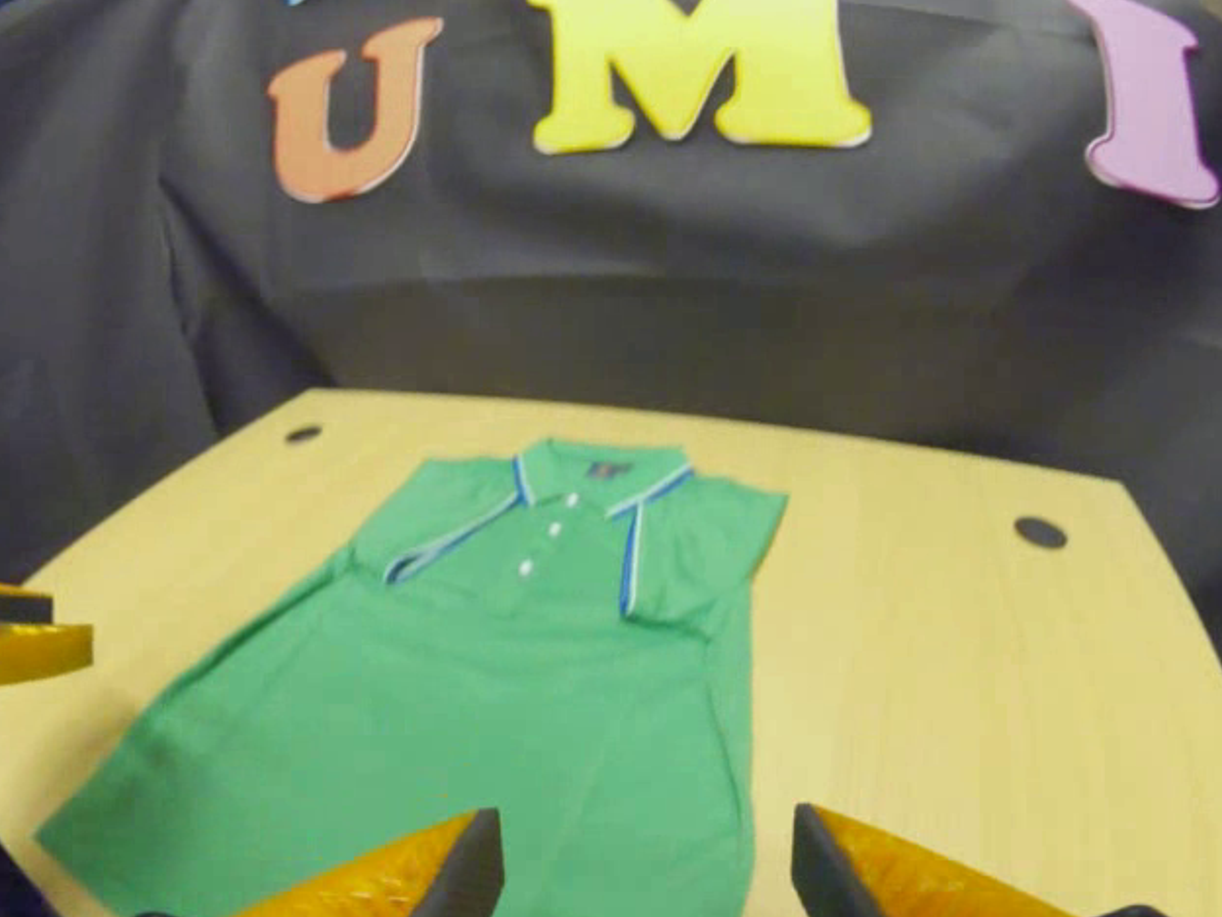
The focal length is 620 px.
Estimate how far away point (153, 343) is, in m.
0.66
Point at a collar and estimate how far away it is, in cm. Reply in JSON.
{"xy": [622, 476], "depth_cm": 58.4}
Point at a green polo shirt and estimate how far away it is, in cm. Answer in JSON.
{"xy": [501, 661], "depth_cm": 38.7}
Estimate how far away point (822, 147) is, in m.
0.46
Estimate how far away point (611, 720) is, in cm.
34.6
